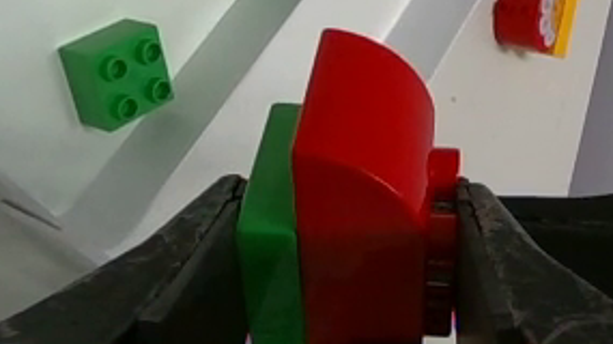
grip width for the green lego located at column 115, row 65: 3.5 cm
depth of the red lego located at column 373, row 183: 11.8 cm
